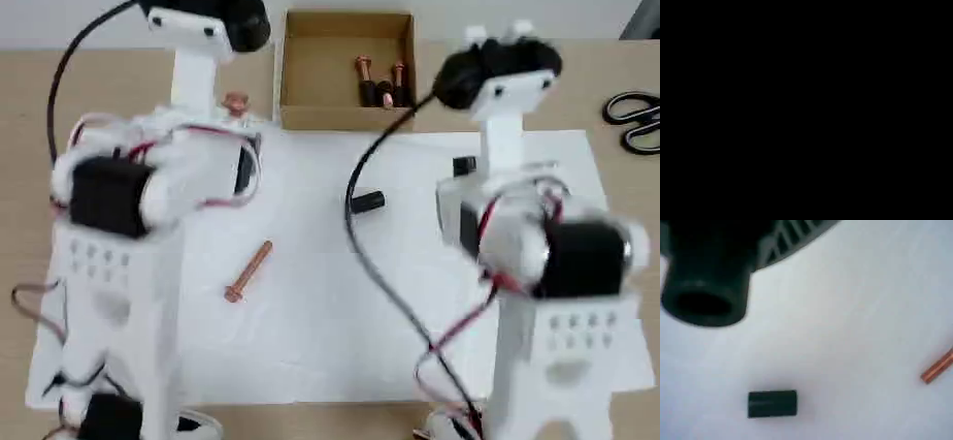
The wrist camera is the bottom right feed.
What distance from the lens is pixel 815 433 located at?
0.298 metres

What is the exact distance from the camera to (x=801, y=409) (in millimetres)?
305

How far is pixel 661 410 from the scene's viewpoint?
0.298m

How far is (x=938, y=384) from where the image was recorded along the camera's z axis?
321 mm

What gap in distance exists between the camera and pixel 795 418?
0.991 ft
